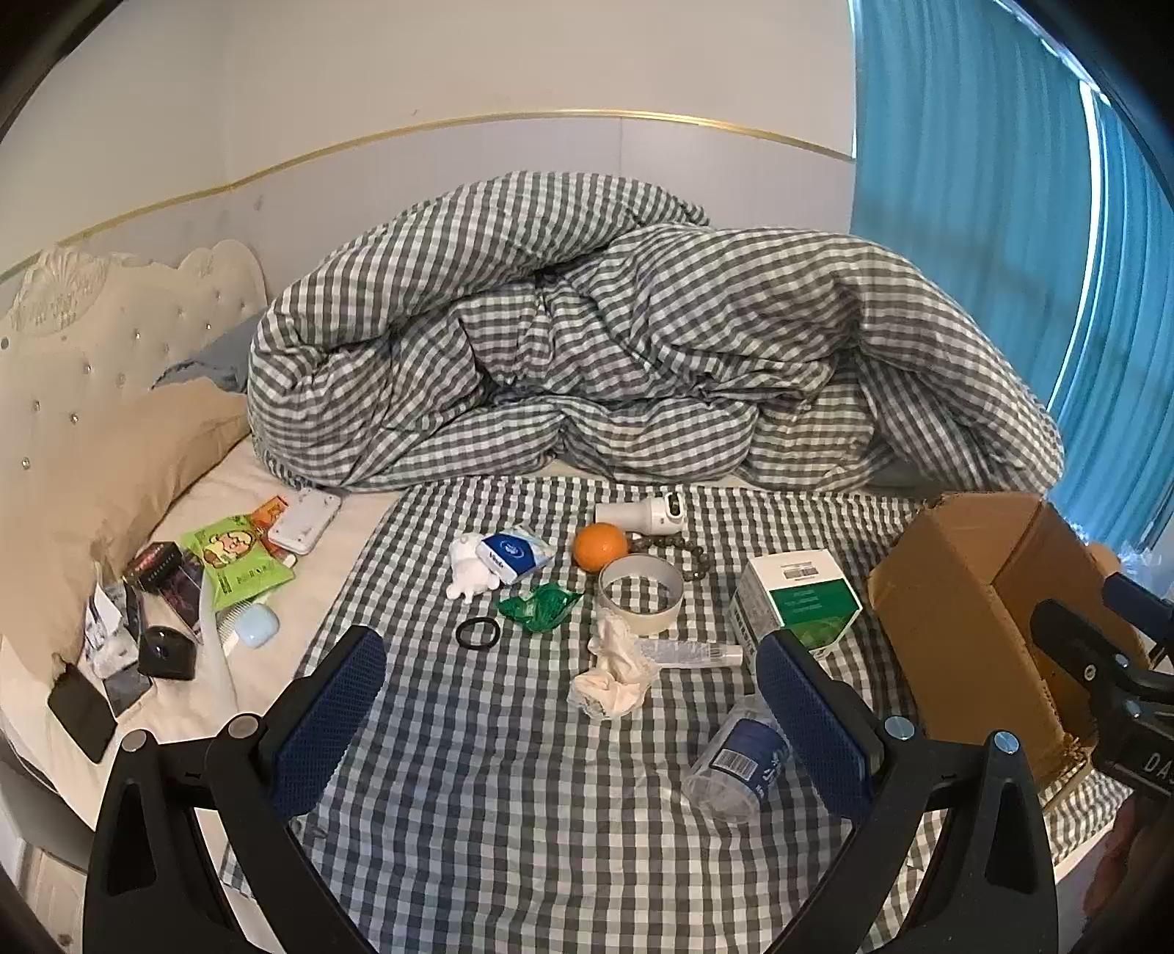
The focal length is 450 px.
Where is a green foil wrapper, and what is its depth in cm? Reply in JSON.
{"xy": [539, 606], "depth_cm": 40.7}
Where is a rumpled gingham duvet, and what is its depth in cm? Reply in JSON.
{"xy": [624, 338], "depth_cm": 51.1}
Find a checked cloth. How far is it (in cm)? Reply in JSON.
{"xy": [477, 808], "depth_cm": 27.6}
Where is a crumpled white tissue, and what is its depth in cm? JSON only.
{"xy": [613, 672], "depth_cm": 33.7}
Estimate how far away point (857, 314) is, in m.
0.411
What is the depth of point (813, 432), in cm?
52.9
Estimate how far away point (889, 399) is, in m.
0.455
